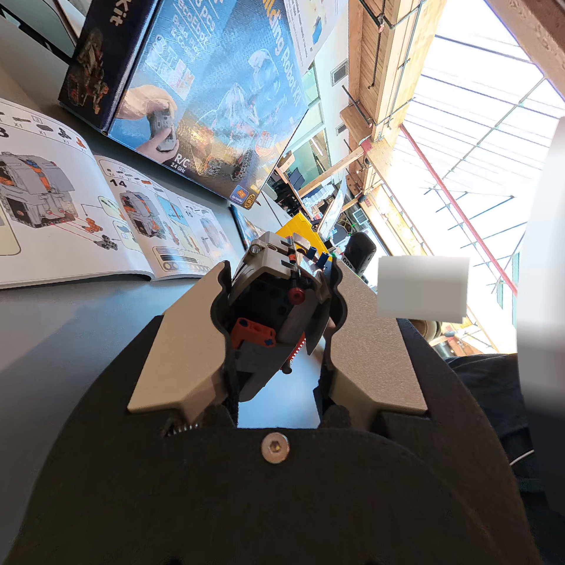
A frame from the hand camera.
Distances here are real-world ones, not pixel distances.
Euclidean distance the spot at (121,327) to the spot at (414,454): 15.9 centimeters
camera-nearest of the spot at (79,95) and the spot at (414,454): the spot at (414,454)
nearer the camera, the spot at (66,385) or the spot at (362,426): the spot at (362,426)
the spot at (121,327) camera range: 14.6 centimeters
the spot at (169,38) distance from viewpoint: 19.4 centimeters
distance from the spot at (66,385) to the spot at (362,426): 12.8 centimeters
